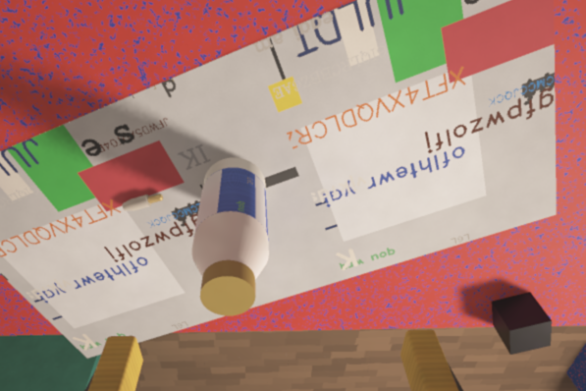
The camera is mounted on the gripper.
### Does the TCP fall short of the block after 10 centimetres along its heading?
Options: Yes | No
Yes

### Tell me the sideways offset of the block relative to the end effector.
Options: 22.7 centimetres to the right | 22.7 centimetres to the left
22.7 centimetres to the right

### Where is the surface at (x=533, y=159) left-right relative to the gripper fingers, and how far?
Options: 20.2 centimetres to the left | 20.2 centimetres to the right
20.2 centimetres to the right

